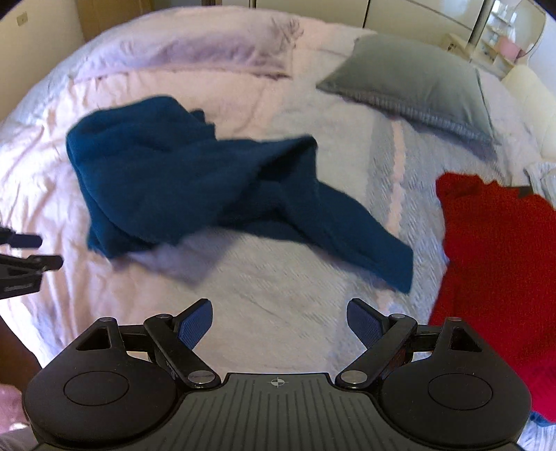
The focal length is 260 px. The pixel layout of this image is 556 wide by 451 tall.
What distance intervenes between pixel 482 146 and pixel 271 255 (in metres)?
0.55

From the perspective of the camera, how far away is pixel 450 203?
0.38 metres

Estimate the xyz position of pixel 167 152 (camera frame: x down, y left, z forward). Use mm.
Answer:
(-161, 181, 414)

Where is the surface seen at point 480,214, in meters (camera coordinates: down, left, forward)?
(-0.047, -0.346, 0.326)

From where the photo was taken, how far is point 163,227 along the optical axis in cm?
30.5

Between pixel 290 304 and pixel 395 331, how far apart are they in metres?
0.23

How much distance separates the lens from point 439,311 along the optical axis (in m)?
0.30

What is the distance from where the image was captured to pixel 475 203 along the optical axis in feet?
1.12

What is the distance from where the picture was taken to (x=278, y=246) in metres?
0.34

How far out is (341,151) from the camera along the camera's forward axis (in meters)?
0.44

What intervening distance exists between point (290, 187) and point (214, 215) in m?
0.11

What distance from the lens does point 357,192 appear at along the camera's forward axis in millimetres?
391

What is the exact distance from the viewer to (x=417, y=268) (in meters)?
0.34

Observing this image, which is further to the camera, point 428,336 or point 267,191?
point 267,191

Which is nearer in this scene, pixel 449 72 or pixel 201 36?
pixel 449 72

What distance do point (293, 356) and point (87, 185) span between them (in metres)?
0.38

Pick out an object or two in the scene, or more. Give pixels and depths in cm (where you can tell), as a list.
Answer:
- red knitted garment (500, 271)
- grey pillow (413, 83): 44.9 cm

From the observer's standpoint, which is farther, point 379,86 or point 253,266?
point 379,86
